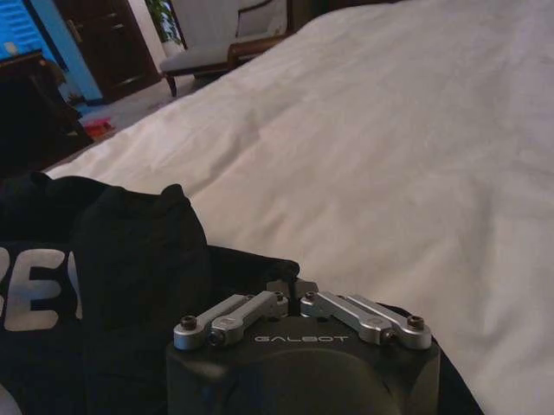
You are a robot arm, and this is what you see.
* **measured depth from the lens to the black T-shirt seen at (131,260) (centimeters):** 21
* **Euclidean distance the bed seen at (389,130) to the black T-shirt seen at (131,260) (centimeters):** 31
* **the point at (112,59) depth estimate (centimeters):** 411
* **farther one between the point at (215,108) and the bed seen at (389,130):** point at (215,108)
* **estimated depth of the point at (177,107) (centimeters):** 70
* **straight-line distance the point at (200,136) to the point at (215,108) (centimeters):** 13
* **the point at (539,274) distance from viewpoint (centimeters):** 20
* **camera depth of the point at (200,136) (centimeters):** 49
